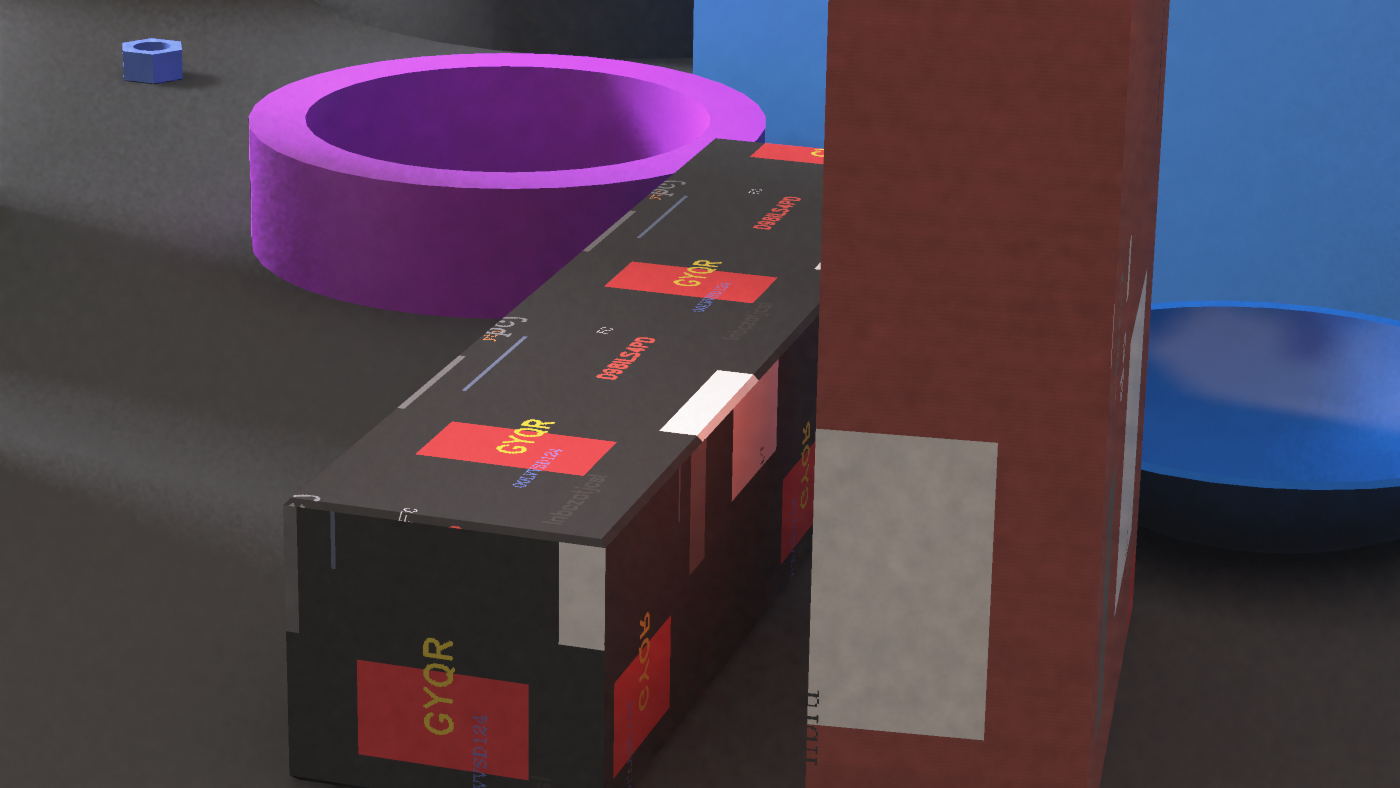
| dist the nut located at (152, 61) to the box located at (572, 504) | 36.4 centimeters |
| point-to-point distance the spot at (1155, 550)–the bowl located at (1271, 426) | 4.9 centimeters |
| the spot at (1316, 42) vs the nut located at (152, 61) farther | the nut located at (152, 61) |
| distant one of the box located at (572, 504), the bowl located at (1271, 426) | the bowl |
| distance camera to the spot at (412, 769) | 45.3 centimeters |
